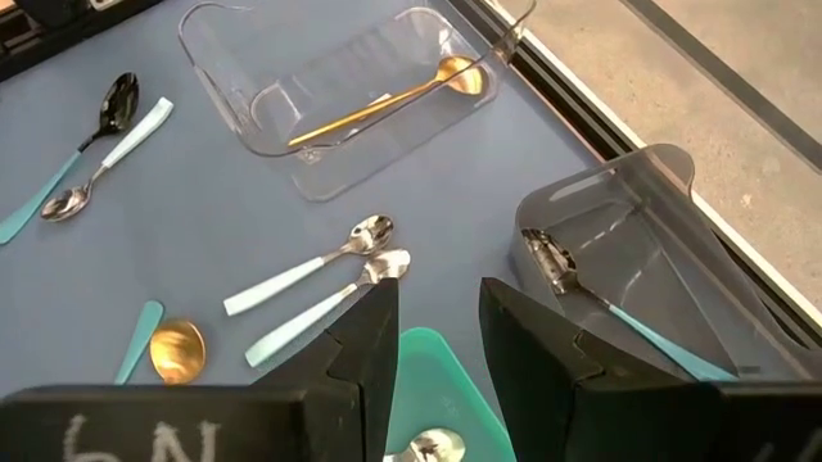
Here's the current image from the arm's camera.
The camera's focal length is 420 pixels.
Query: Imagine wiping the image blank with a sideways stroke beginning at the right border. Does the gold spoon near (177, 345) vanish ahead of the centre point?
Result: no
Query: Does the right half of the photo contain less or more of the gold spoon near (177, 345) than the left half?
Result: less
Query: Discarding the one that sits lower in the picture, which of the silver spoon near (369, 238) or the gold spoon near (177, 345) is kept?
Result: the silver spoon
